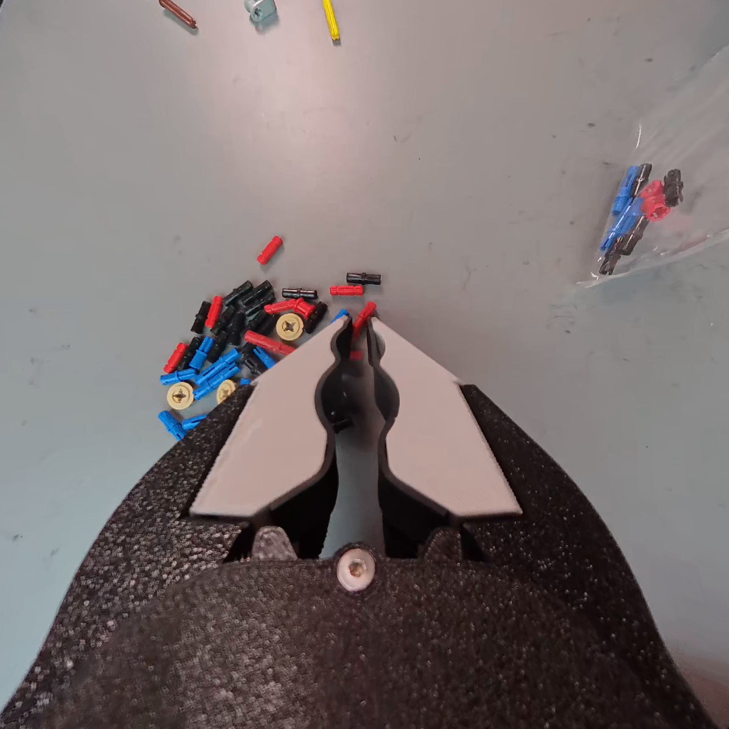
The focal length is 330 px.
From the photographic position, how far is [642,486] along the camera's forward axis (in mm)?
141

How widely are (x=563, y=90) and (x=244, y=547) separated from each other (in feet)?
0.756

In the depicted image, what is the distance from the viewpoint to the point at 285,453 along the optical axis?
76 mm

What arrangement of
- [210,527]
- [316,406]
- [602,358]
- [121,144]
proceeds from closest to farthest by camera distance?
[210,527]
[316,406]
[602,358]
[121,144]

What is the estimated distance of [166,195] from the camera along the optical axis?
170 millimetres

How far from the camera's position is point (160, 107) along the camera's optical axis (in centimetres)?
17.5

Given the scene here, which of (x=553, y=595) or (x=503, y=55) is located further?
(x=503, y=55)

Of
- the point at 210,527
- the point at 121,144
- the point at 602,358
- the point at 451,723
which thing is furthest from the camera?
the point at 121,144

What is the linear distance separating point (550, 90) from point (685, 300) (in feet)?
0.392

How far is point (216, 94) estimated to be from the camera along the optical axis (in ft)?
0.570

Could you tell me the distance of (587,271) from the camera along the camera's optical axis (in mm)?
152

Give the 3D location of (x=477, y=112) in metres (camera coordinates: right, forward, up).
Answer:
(0.057, 0.163, 0.126)

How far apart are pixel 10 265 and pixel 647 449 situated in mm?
318

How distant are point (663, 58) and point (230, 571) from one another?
26.9 centimetres

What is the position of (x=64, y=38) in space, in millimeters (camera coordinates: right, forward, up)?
(-169, 183, 184)

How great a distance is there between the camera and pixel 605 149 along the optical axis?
0.514 ft

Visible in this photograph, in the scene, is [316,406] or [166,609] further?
[316,406]

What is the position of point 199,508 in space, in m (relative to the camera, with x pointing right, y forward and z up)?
(-0.032, 0.065, -0.028)

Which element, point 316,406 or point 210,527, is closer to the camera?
point 210,527

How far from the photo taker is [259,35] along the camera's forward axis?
175 millimetres

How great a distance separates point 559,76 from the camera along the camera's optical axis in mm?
162

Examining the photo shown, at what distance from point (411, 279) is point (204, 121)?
139 mm

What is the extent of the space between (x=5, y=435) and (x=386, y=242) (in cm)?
20.7
